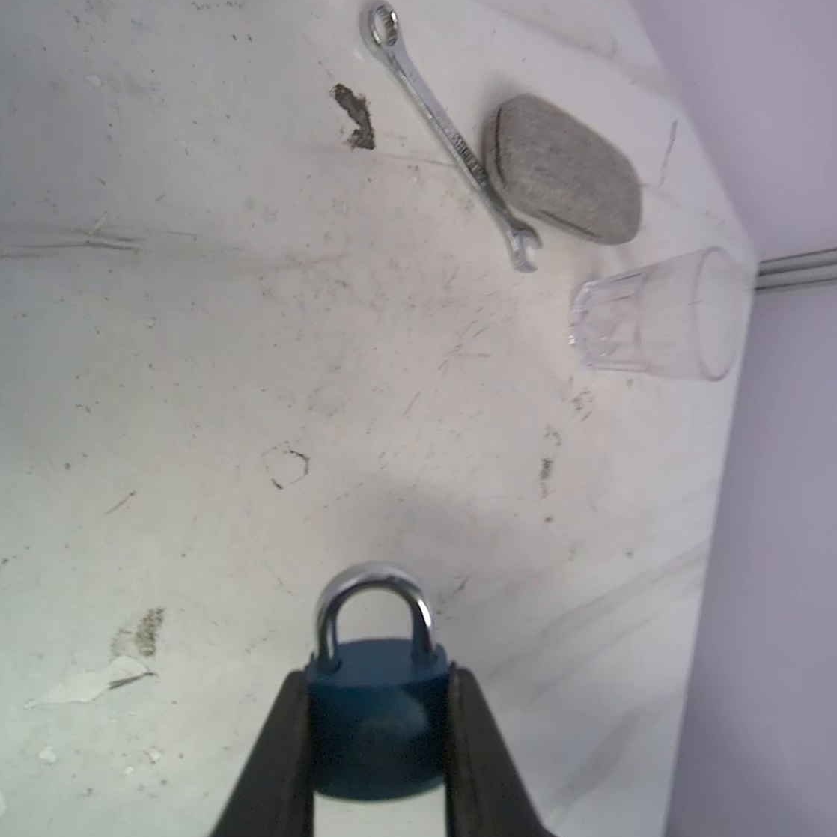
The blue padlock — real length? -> about 39 mm
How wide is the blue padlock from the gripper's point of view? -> about 24 mm
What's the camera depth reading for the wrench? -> about 264 mm
